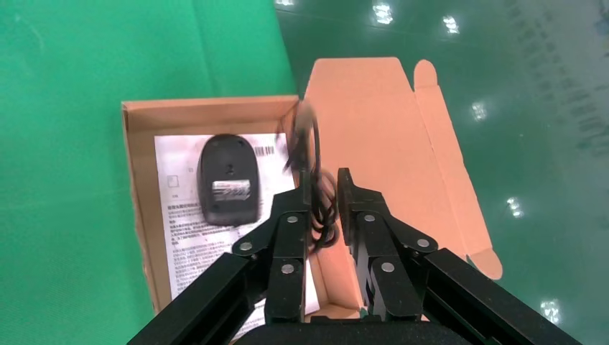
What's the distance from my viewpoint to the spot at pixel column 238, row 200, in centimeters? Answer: ~29.3cm
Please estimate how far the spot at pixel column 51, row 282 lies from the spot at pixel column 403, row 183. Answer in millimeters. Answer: ~347mm
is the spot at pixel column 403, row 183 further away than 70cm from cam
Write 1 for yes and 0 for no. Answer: 0
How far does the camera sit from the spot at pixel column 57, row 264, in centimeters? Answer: ~25.1cm
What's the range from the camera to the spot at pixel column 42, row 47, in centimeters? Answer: ~29.0cm
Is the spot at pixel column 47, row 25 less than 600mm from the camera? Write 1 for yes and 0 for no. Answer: 1
